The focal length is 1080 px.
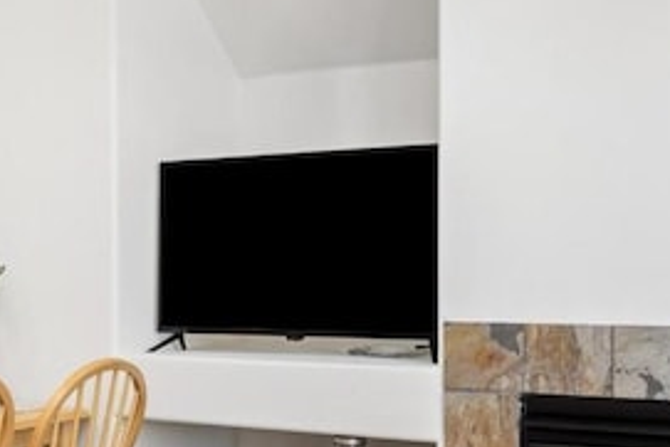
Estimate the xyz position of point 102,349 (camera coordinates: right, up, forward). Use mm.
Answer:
(-693, -376, 3182)

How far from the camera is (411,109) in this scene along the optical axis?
3.55m

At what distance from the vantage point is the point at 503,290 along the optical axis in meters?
2.65

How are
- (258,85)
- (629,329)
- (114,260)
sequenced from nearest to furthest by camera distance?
(629,329) → (114,260) → (258,85)

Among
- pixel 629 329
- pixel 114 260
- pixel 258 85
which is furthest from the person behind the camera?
pixel 258 85

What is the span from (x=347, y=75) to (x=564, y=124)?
1.19 meters

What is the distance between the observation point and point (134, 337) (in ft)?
10.6

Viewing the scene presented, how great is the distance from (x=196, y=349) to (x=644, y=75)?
1.65 m

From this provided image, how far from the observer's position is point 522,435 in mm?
2623

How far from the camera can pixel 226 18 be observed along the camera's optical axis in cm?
364

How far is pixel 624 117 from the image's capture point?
2555mm

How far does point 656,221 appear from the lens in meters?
2.50

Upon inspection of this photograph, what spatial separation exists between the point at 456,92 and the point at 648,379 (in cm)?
83

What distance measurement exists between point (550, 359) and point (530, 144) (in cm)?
52

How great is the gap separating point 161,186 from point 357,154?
68cm

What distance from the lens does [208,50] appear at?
368 cm

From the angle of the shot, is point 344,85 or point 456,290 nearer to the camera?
point 456,290

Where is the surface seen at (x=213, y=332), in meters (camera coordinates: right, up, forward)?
(-0.37, -0.33, 3.30)

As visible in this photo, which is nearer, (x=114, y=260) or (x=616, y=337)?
(x=616, y=337)

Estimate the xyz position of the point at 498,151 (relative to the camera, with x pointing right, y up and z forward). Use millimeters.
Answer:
(394, 172, 2678)

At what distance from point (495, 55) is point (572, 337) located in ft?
2.32

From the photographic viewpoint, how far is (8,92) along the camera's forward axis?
337cm

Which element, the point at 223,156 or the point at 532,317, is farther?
the point at 223,156
